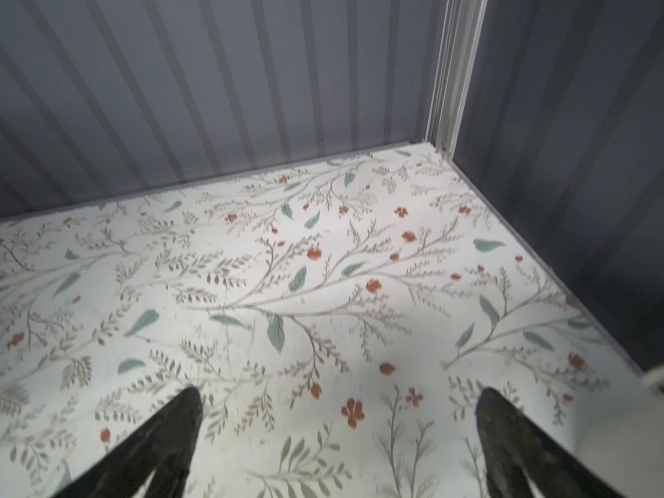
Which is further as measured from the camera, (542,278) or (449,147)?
(449,147)

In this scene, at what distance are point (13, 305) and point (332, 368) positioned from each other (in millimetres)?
336

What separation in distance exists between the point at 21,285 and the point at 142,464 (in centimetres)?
37.8

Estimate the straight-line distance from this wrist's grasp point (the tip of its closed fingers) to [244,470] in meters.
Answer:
0.143

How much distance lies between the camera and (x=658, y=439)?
142mm

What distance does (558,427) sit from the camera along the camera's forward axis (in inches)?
7.36

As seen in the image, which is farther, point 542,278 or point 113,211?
point 113,211

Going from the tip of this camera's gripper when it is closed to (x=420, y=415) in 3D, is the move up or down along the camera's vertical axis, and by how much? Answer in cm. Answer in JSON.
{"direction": "down", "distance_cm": 6.2}

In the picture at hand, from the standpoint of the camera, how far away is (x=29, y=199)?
420 millimetres

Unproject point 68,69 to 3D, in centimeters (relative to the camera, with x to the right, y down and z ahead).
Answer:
(-30.0, -19.1, 32.6)

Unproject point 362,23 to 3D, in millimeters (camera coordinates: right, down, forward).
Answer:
(39, -263, 343)

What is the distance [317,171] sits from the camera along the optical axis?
0.409 meters

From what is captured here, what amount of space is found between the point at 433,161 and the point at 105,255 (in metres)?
0.437

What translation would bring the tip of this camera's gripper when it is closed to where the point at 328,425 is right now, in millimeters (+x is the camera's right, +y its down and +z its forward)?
(-6, 68, 106)

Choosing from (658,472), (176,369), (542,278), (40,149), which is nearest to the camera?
(658,472)

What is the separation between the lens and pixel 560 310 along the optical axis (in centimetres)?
24.0

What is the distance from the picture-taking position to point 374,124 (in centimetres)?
43.5

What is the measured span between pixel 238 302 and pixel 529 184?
1.115ft

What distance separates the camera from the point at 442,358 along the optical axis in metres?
0.223

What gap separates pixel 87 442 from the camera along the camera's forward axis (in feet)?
0.690

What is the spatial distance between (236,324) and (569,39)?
388mm

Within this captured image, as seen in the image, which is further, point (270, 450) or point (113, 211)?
point (113, 211)

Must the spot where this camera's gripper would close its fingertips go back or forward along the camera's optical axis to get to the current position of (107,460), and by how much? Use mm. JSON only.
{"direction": "back", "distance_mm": 28}

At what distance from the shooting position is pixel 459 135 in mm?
413

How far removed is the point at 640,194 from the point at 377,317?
0.228 metres

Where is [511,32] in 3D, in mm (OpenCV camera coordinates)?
(200, -224, 298)

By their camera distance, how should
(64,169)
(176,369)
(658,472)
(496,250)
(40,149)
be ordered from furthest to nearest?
(64,169) > (40,149) > (496,250) > (176,369) > (658,472)
